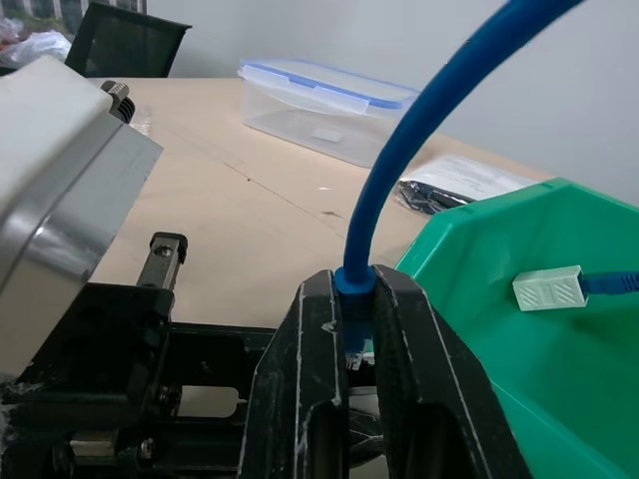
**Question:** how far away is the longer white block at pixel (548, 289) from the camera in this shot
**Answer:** 22.2 centimeters

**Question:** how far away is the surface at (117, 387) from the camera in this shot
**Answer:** 8.4 centimeters

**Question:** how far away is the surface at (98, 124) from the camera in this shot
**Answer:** 7.7 centimeters

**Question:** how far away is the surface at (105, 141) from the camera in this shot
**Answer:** 7.8 centimeters

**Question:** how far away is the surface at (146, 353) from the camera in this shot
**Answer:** 9.6 centimeters

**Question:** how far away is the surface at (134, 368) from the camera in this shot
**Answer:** 8.8 centimeters

